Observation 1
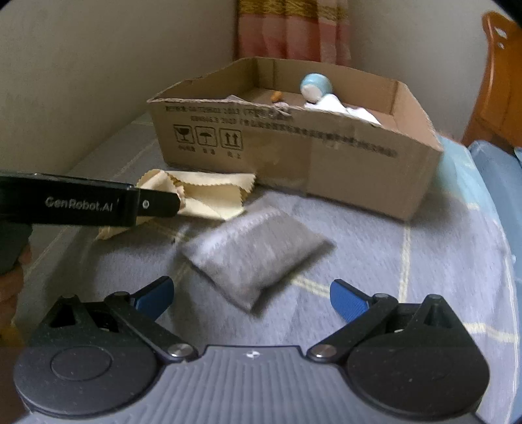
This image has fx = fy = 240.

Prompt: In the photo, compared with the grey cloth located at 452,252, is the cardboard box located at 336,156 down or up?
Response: up

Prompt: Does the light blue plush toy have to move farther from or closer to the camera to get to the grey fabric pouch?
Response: closer

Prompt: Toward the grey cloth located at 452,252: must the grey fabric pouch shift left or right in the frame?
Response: right

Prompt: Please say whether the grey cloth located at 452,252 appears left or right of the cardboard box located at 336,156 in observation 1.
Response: right

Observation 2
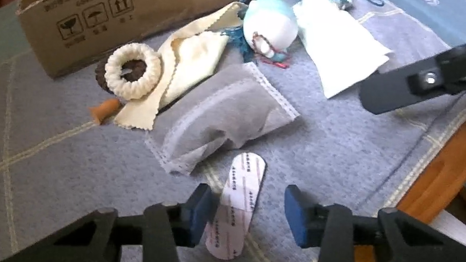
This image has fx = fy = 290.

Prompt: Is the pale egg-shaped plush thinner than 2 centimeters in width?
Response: nope

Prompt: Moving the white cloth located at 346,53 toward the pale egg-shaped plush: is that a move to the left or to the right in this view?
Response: left

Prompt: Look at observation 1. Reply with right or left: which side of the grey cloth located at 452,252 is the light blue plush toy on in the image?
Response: left

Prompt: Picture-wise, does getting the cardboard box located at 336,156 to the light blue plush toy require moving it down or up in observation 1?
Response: up

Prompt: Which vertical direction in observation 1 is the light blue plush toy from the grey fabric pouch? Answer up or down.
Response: up

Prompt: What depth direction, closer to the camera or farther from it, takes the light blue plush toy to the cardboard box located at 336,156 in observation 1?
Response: closer

